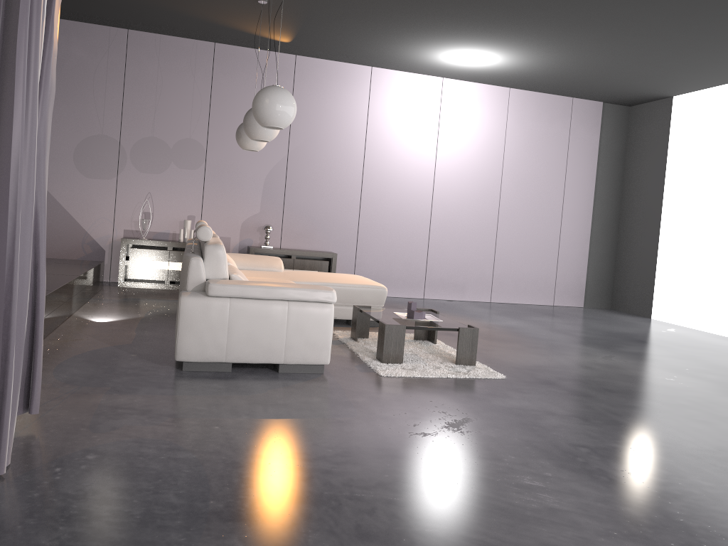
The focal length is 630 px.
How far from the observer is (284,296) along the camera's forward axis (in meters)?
3.80

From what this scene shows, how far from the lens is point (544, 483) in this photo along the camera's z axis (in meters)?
2.48

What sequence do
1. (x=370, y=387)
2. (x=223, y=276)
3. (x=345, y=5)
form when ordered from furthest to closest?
(x=345, y=5) > (x=223, y=276) > (x=370, y=387)

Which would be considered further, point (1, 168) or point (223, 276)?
point (223, 276)

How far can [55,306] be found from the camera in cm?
453

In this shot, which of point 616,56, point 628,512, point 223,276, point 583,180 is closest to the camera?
point 628,512

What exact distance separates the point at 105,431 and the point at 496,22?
5.10 meters

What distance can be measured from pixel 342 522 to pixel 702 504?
142cm

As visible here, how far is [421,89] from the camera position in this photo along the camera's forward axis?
27.6 feet

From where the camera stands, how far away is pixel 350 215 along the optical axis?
8.24 metres

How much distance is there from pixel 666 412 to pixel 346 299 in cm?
289

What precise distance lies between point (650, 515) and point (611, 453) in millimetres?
638

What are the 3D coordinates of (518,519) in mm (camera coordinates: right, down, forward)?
(525, 943, 2139)

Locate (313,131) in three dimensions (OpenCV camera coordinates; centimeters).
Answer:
(-65, -141, 806)

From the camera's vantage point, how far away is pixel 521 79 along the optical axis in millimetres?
8244

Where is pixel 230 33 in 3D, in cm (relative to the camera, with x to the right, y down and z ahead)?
(-153, -240, 725)

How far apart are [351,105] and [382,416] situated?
568cm

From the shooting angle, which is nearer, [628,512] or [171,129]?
[628,512]

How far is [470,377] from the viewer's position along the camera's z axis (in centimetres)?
415

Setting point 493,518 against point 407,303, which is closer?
point 493,518

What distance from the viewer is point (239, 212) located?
7.87m

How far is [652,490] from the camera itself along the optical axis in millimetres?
2490

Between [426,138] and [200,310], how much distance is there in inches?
213
